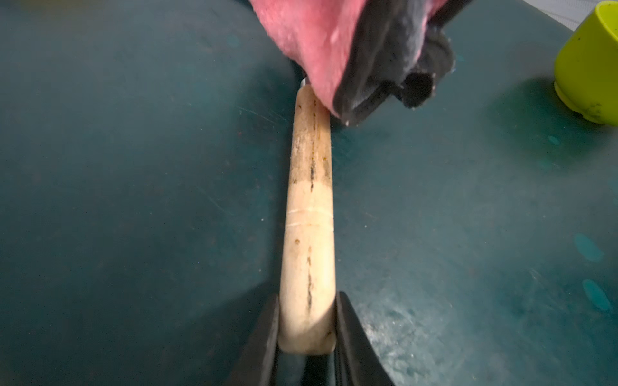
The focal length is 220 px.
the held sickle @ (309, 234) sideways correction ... right 1 mm
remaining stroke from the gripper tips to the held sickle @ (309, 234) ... 8 mm
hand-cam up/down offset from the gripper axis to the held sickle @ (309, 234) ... up 33 mm
